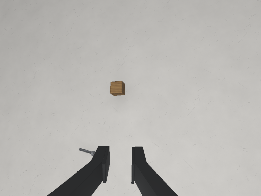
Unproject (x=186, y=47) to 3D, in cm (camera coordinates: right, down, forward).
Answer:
(12.9, -11.6, 37.4)

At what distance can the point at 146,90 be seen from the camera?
14.79 inches

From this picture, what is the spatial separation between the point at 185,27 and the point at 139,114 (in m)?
0.232

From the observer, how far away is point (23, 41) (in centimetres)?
49.4

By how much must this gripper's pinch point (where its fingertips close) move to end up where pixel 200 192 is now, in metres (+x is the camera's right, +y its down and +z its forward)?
(0.143, 0.129, 0.166)

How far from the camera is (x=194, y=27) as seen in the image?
379 mm

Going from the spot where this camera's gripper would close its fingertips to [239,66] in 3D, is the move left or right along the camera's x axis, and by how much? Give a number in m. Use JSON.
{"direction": "right", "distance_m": 0.237}

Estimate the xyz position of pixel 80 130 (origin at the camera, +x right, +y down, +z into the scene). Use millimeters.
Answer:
(-121, 79, 394)

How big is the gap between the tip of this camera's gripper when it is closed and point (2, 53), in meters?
0.562

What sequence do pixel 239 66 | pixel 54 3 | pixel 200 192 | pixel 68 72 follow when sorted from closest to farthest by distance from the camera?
pixel 200 192
pixel 239 66
pixel 68 72
pixel 54 3

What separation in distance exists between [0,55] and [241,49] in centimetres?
65.7

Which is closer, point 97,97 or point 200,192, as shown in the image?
point 200,192

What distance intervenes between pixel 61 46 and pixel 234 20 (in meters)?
0.436

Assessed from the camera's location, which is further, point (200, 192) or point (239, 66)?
point (239, 66)

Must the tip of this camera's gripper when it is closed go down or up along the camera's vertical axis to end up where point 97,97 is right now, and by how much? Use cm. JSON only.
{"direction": "up", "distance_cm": 5.2}

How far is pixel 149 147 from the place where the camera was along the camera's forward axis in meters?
0.349

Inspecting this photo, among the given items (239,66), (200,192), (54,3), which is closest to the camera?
(200,192)

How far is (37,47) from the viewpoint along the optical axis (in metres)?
0.476

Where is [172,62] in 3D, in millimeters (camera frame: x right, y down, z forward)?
(97, -80, 374)

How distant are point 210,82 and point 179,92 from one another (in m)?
0.067

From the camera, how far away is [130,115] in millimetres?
373

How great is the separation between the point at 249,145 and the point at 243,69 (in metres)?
0.152

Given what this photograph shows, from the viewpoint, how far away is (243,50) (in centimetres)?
34.5

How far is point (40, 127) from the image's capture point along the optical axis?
42.1 cm

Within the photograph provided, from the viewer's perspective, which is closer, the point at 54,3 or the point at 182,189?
the point at 182,189

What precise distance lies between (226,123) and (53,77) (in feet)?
1.409

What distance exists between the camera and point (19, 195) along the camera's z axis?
397mm
